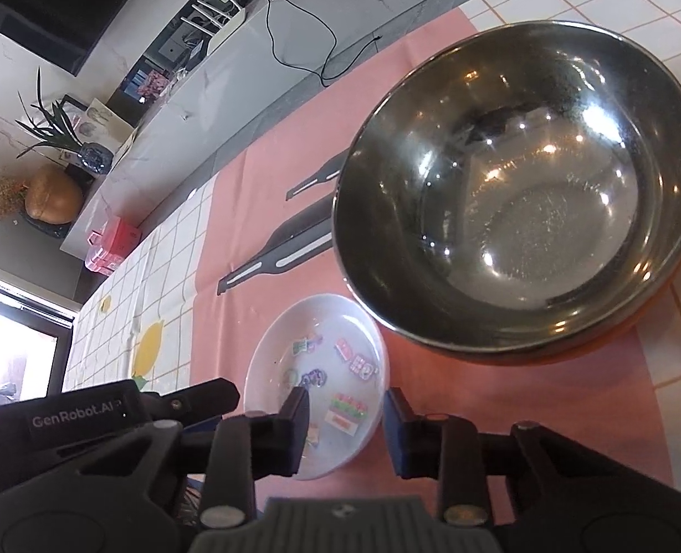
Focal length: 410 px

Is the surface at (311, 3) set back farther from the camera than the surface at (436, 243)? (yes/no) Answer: Yes
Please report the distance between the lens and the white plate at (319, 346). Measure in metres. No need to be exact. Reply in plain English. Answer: Roughly 0.22 m.
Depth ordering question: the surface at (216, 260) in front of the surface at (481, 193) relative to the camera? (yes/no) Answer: No
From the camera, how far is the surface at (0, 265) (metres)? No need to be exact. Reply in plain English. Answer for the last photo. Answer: The depth is 1.81 m.
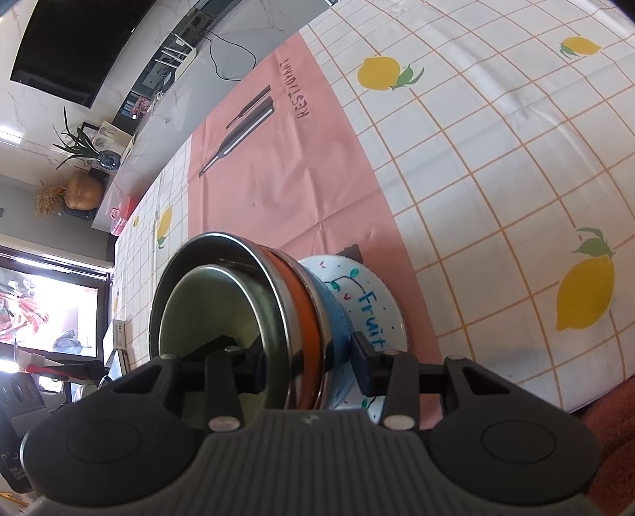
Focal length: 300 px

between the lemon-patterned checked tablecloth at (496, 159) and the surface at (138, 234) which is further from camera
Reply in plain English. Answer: The surface at (138, 234), by depth.
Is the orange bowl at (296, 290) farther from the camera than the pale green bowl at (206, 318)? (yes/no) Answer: No
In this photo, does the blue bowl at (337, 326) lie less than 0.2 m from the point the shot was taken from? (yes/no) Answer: Yes
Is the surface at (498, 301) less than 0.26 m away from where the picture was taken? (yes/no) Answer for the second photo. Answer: Yes
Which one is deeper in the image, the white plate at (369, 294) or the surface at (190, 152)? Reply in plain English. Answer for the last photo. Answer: Farther: the surface at (190, 152)
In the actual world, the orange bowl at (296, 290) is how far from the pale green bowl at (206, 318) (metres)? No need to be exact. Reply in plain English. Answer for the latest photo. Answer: It comes to 0.07 m.
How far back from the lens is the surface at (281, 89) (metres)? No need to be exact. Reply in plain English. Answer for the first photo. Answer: The depth is 1.37 m.
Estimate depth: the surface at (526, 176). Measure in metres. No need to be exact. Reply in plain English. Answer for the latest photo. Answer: The camera is 0.16 m from the surface at (526, 176).
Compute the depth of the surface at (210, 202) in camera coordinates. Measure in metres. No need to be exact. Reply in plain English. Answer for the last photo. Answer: Around 0.40 m.
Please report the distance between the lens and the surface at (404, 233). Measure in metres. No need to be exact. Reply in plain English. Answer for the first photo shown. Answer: Looks like 0.15 m.
